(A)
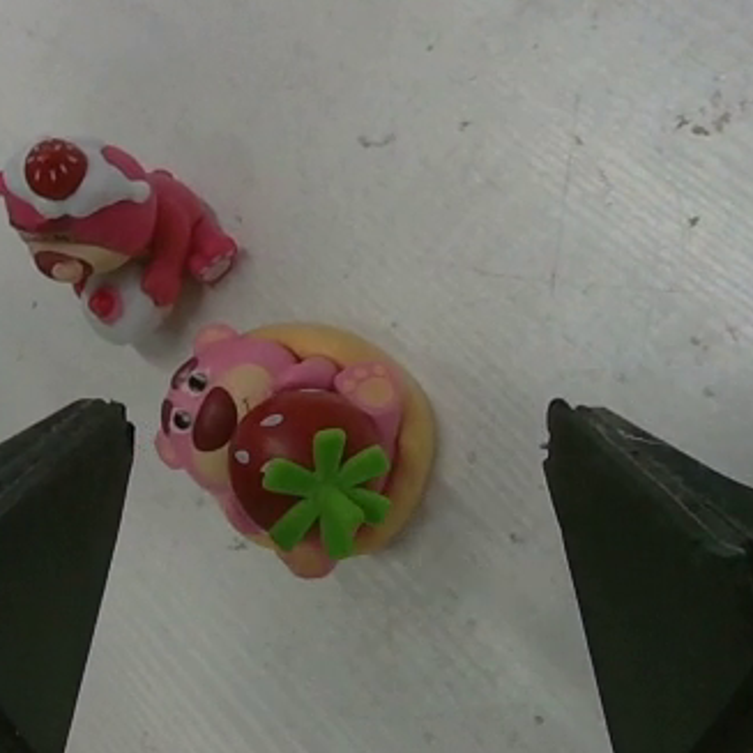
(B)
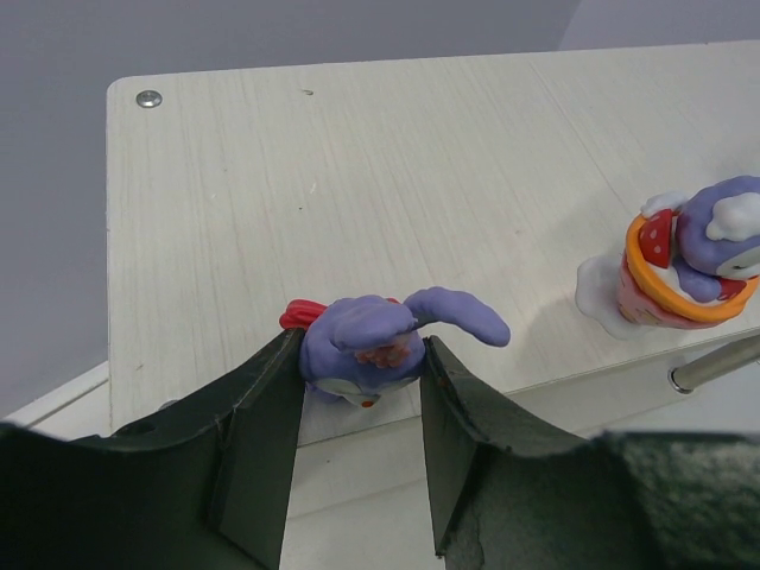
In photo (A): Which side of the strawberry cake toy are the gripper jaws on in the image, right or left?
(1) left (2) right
2
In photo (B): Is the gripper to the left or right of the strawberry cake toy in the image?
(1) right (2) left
2
